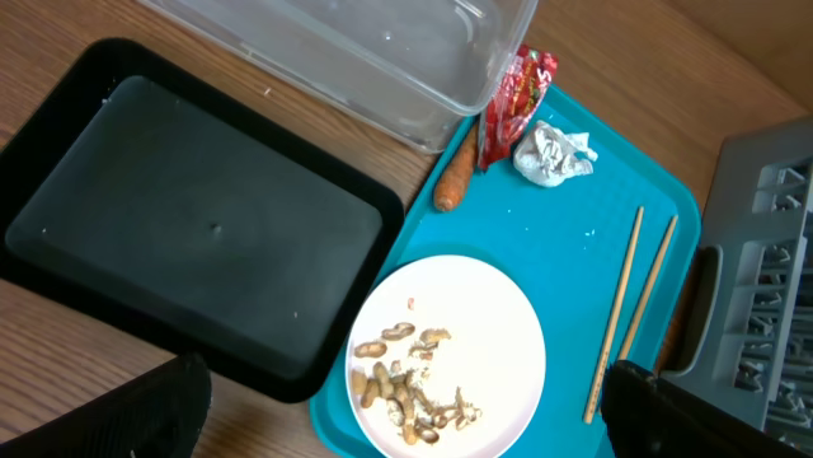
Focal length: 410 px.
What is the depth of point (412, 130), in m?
0.398
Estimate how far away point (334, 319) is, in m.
0.357
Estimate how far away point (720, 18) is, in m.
0.525
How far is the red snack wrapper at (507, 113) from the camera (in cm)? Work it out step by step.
Real span ≈ 12.9 cm
Opposite edges: (479, 165), (542, 53)
Span in the image = √((542 - 479)² + (165 - 53)²) = 129 px
Depth = focal length × real span / span in the image = 410 × 12.9 / 129 = 41.0 cm
